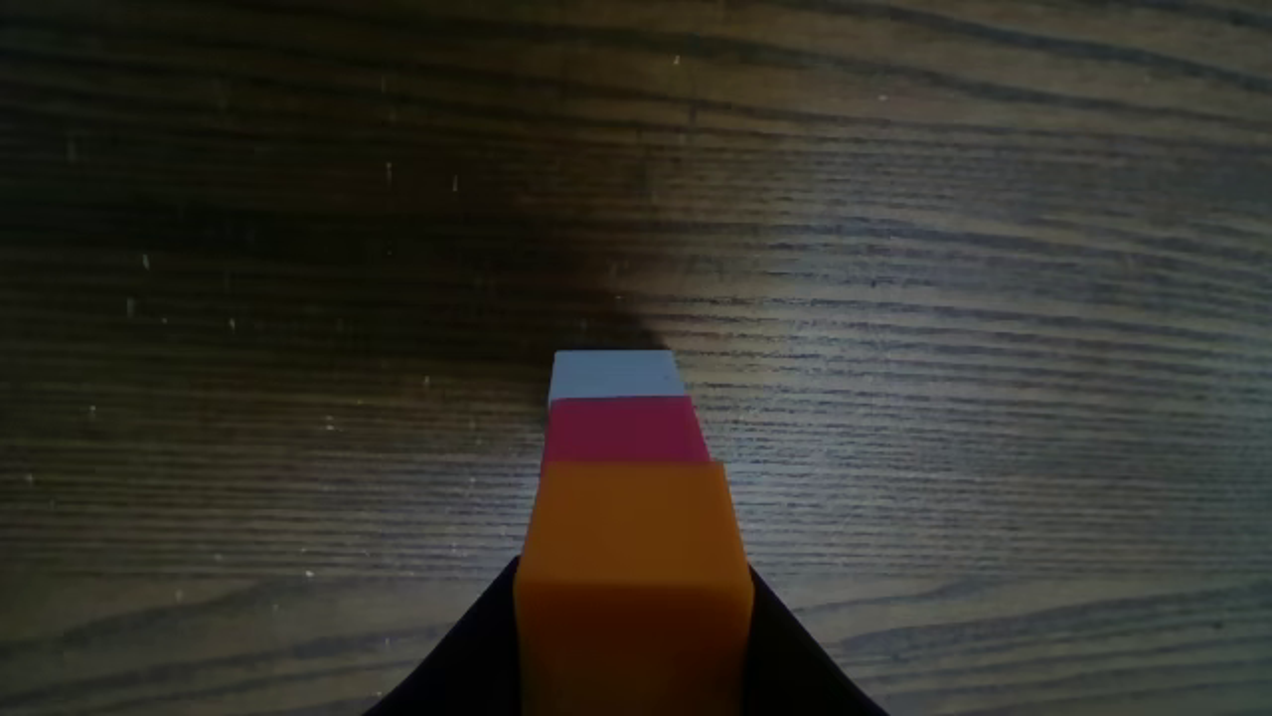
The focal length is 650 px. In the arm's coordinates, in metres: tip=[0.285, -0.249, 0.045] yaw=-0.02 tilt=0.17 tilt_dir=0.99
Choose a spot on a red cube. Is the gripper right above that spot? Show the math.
Red cube: at (621, 430)
Going straight down, the gripper lands at: (625, 597)
Offset right in the image: about 0.000 m
Offset up in the image: about 0.019 m
Image right, in the arm's axes = (cos(yaw), sin(yaw)) = (cos(-0.02), sin(-0.02)) = (1.000, -0.020)
Image up, in the arm's axes = (-sin(yaw), cos(yaw)) = (0.020, 1.000)
Move = offset right * image right + offset up * image up = 0.000 * (1.000, -0.020) + 0.019 * (0.020, 1.000) = (0.000, 0.019) m
Target = tip + move = (0.285, -0.249) + (0.000, 0.019) = (0.285, -0.230) m
Length of the move = sqrt(0.000^2 + 0.019^2) = 0.019 m
Lined up (within 0.02 m)? 0.019 < 0.02, so yes
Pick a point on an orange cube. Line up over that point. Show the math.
Orange cube: at (635, 557)
Going straight down, the gripper lands at: (625, 597)
Offset right in the image: about 0.000 m
Offset up in the image: about 0.016 m
Image right, in the arm's axes = (cos(yaw), sin(yaw)) = (cos(-0.02), sin(-0.02)) = (1.000, -0.020)
Image up, in the arm's axes = (-sin(yaw), cos(yaw)) = (0.020, 1.000)
Move = offset right * image right + offset up * image up = 0.000 * (1.000, -0.020) + 0.016 * (0.020, 1.000) = (0.000, 0.016) m
Target = tip + move = (0.285, -0.249) + (0.000, 0.016) = (0.285, -0.233) m
Length of the move = sqrt(0.000^2 + 0.016^2) = 0.016 m
Lined up already (within 0.02 m)? 0.016 < 0.02, so yes
